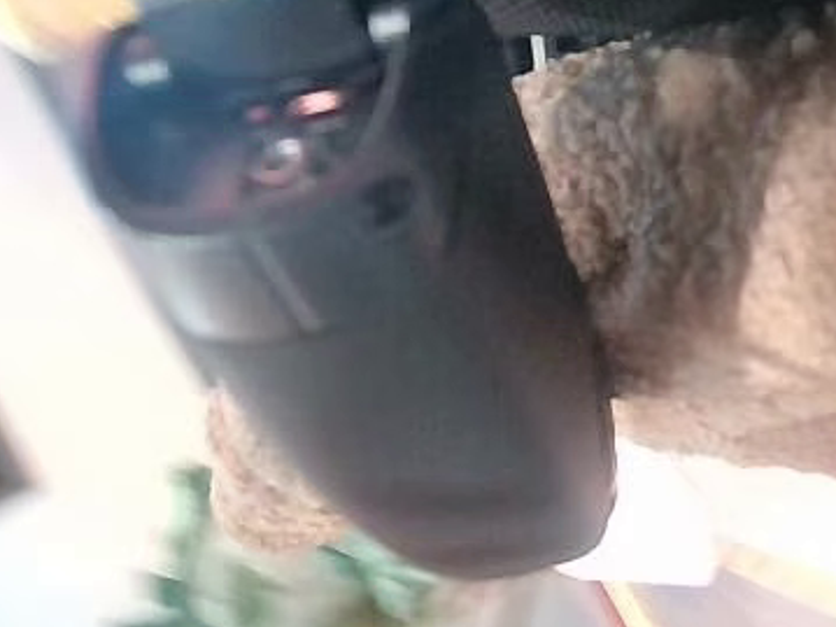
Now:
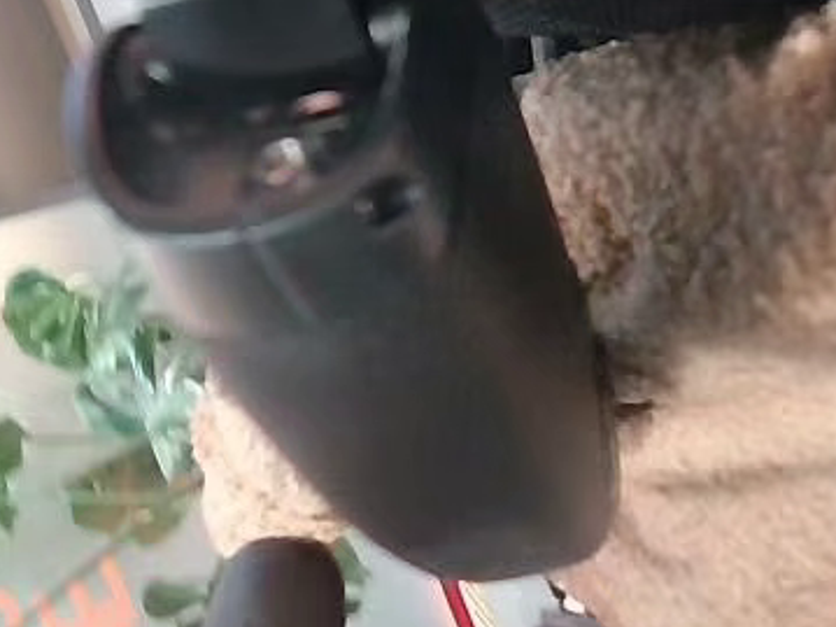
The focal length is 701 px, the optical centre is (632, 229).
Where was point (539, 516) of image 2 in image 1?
on the gripper
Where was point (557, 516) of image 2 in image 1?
on the gripper
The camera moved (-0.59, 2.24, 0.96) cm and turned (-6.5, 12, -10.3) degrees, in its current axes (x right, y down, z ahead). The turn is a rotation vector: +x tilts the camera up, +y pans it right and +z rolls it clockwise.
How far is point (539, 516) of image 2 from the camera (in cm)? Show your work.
Match in image 1: it moves with the camera, so can't triangulate
Depth by eye ≈ 7.8 cm
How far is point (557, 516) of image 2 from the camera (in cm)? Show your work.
Match in image 1: it moves with the camera, so can't triangulate
Depth by eye ≈ 7.9 cm
